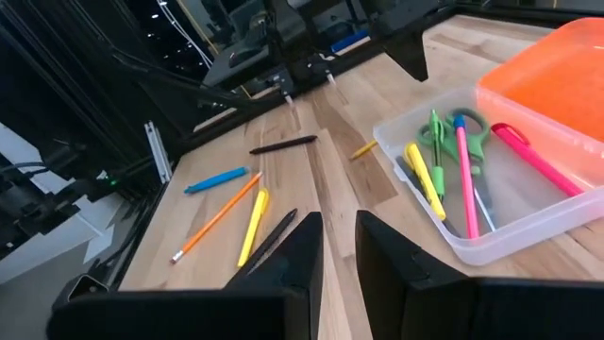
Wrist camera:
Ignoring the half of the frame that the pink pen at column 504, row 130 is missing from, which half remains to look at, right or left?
right

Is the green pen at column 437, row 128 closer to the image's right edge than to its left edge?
yes

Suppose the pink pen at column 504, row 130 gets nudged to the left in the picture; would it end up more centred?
yes

